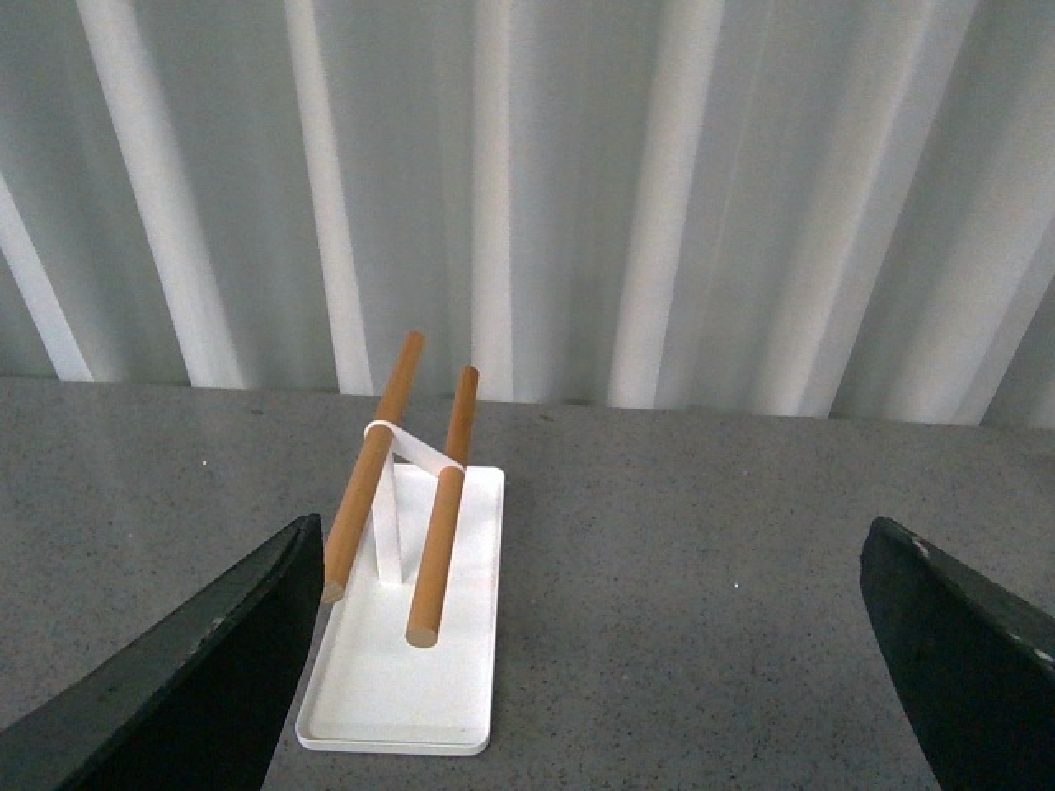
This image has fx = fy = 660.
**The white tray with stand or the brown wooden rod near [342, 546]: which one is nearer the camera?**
brown wooden rod

